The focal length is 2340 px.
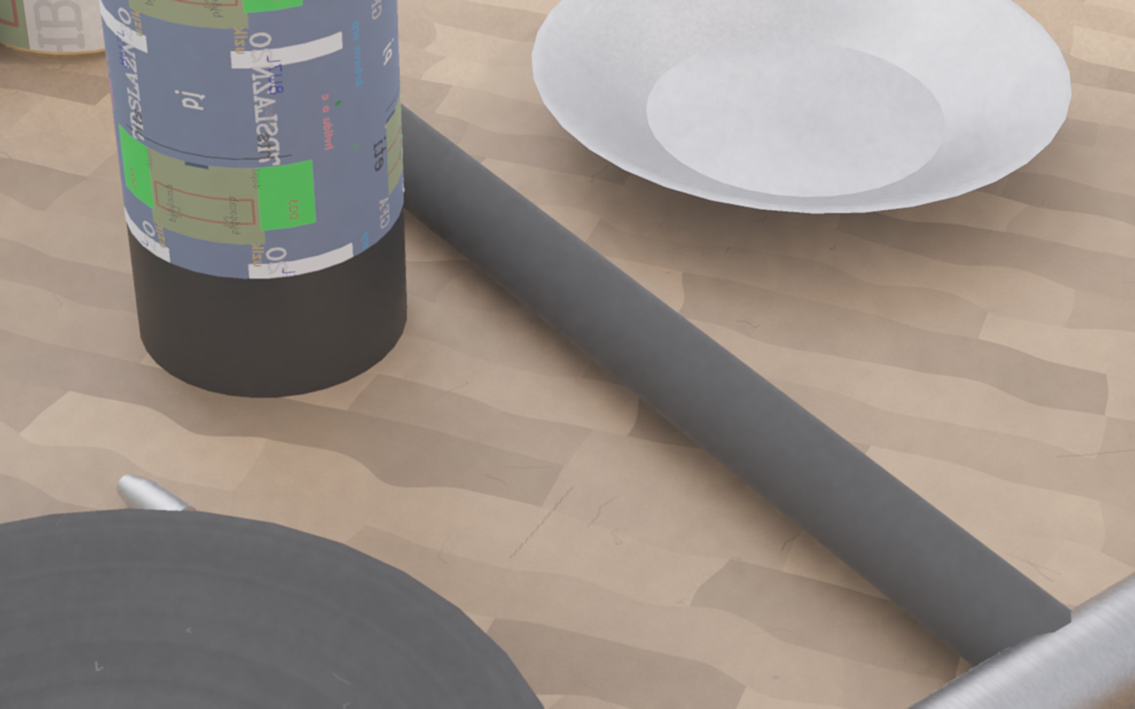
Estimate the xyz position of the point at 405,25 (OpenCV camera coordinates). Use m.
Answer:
(-0.055, -0.112, 0.797)

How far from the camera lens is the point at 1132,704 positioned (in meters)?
0.531

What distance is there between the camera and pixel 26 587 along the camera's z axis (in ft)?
1.810

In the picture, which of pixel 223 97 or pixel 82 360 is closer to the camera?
pixel 223 97

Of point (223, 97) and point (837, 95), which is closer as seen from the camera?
point (223, 97)

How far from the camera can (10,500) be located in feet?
1.966

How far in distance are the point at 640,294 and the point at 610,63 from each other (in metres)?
0.148

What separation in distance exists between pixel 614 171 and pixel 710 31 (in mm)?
84

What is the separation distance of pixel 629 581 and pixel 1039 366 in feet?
0.481

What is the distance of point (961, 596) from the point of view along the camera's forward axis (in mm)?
544

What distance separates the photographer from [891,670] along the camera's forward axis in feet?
1.822

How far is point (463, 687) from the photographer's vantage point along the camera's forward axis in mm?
525

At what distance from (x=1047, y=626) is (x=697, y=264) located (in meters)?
0.192

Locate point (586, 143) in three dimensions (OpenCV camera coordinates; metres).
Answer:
(0.006, -0.063, 0.697)

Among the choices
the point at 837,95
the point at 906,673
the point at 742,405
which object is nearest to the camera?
the point at 906,673

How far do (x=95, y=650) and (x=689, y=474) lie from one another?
0.529ft

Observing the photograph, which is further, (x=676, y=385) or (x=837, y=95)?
(x=837, y=95)

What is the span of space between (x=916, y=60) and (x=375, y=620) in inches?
12.64

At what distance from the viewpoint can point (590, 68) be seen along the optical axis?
2.457 feet

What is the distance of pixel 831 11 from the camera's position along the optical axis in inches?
31.08

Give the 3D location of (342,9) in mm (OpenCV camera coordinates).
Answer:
(-55, -85, 574)

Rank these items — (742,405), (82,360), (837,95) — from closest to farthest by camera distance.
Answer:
(742,405) < (82,360) < (837,95)

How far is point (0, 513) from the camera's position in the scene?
595 millimetres
